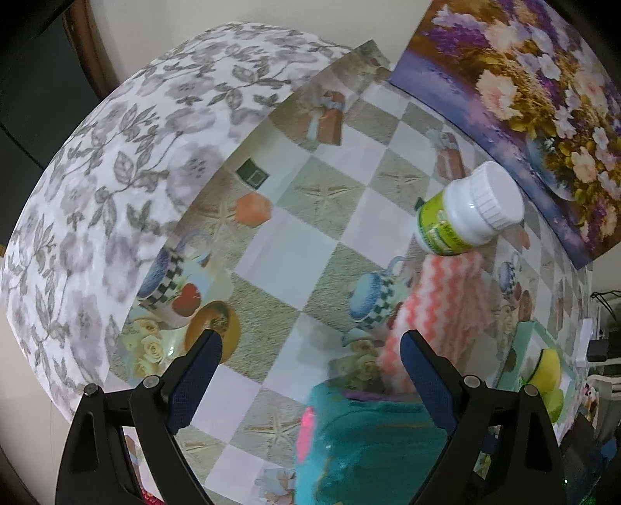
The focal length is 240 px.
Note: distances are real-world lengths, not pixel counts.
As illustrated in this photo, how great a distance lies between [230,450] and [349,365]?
12.8 centimetres

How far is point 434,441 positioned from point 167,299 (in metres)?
0.204

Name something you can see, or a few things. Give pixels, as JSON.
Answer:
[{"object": "flower painting", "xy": [523, 97]}]

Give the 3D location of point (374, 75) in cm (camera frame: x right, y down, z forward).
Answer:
(10.1, -29.7, 27.0)

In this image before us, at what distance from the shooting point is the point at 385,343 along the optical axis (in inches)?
7.09

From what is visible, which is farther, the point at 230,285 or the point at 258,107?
the point at 258,107

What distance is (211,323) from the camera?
0.548 ft

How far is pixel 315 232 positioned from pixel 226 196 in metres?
0.080

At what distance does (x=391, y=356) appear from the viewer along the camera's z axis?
0.170 meters

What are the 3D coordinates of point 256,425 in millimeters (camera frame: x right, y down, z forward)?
(-43, 128, 159)

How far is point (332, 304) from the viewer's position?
7.47 inches

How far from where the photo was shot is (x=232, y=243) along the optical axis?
181mm

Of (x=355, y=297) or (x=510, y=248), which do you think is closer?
(x=355, y=297)

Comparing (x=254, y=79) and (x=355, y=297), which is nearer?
(x=355, y=297)

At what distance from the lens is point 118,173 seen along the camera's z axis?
183mm

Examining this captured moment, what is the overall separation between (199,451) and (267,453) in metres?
0.060

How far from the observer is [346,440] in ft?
0.293

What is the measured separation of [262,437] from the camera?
0.157 metres
